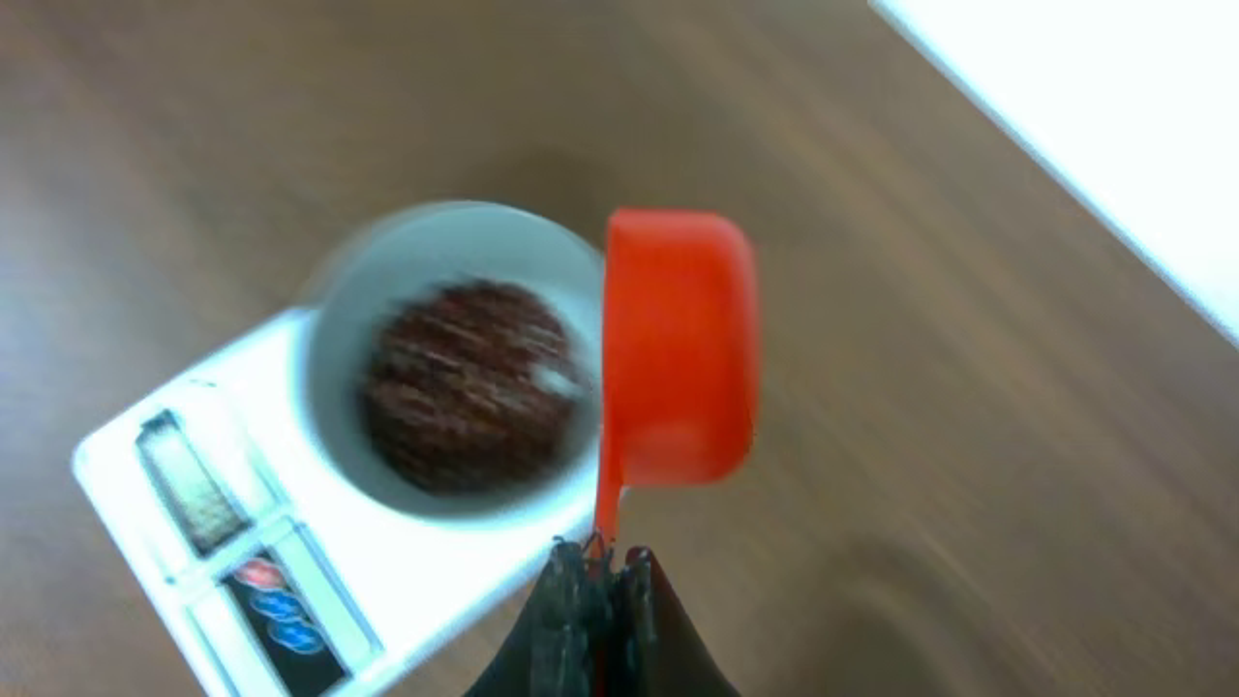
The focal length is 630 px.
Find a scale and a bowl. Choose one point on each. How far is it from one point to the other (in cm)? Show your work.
Scale: at (312, 587), depth ≈ 25.3 cm
Bowl: at (440, 244), depth ≈ 25.3 cm
Gap in the image plane ≈ 14.8 cm
Depth gap = 25.3 - 25.3 = 0.0 cm
Total distance = √(gap in the image plane² + depth gap²) = √(14.8² + 0.0²) = 14.8 cm
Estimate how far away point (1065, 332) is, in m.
0.365
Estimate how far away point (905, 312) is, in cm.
35.4
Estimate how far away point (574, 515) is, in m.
0.272
